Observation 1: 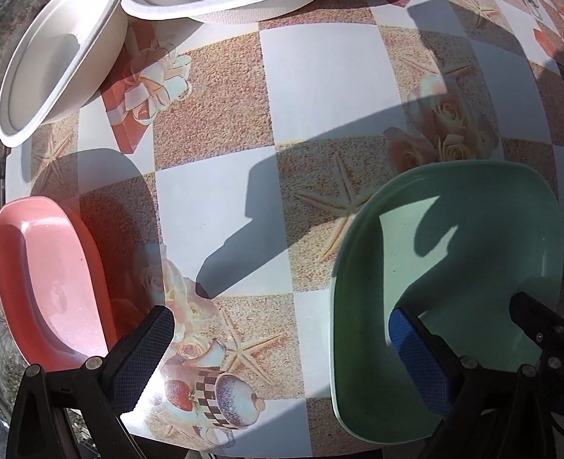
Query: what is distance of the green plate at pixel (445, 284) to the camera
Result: 0.099m
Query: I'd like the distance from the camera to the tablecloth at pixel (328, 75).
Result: 0.116m
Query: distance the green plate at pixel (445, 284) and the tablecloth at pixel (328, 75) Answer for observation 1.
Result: 0.119m
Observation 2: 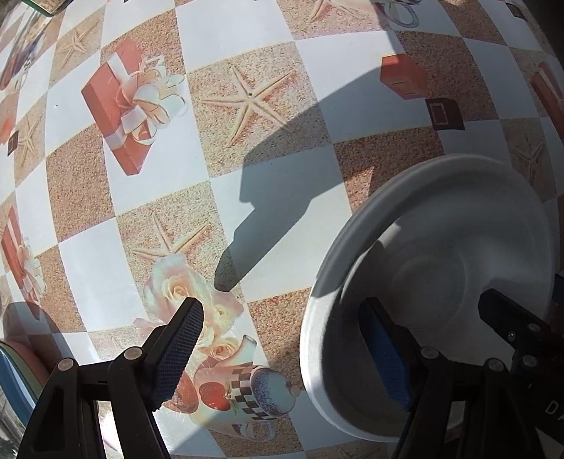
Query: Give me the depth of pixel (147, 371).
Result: 0.066m
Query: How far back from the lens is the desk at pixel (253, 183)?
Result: 0.168m
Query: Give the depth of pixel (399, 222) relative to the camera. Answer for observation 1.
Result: 0.101m
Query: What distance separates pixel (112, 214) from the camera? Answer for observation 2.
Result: 0.175m
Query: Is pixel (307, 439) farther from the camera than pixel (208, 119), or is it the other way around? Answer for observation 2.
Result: pixel (307, 439)
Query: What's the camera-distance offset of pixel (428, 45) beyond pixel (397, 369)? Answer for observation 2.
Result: 0.079m
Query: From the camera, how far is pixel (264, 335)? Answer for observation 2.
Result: 0.181m
